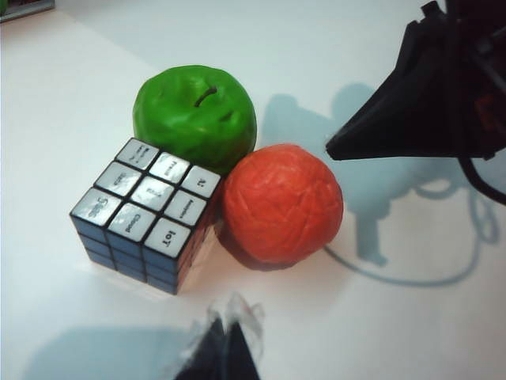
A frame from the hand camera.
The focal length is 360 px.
Input: What's the planar correction from the current tool axis to the green apple at (194, 112)?
(a) 2.9 centimetres left, then 1.9 centimetres up
(b) 2.9 centimetres right, then 1.9 centimetres up
Output: a
Input: Figure out whether the cube at (143, 221) lies left or right of the hand.
(a) left
(b) right
Output: a
Input: Find the depth of the green apple at (194, 112).
(a) 20.3 centimetres
(b) 10.3 centimetres
(c) 2.6 centimetres
(d) 5.2 centimetres
Output: a
Input: if the hand moves 10 centimetres straight ahead, does it still fall short of the cube at (143, 221)
(a) No
(b) Yes
Output: a
